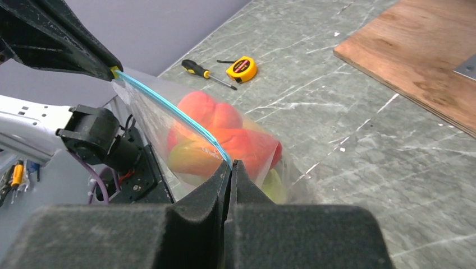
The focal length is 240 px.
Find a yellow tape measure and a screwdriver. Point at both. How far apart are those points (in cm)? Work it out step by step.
Yellow tape measure: at (242, 71), depth ≈ 50.2 cm
Screwdriver: at (192, 67), depth ≈ 58.8 cm
Gap across the image ≈ 12.4 cm
Depth gap = 58.8 - 50.2 = 8.6 cm
Distance = √(gap across the image² + depth gap²) = √(12.4² + 8.6²) = 15.1 cm
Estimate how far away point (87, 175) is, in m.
0.562
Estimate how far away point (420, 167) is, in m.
0.291
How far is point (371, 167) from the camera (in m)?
0.314
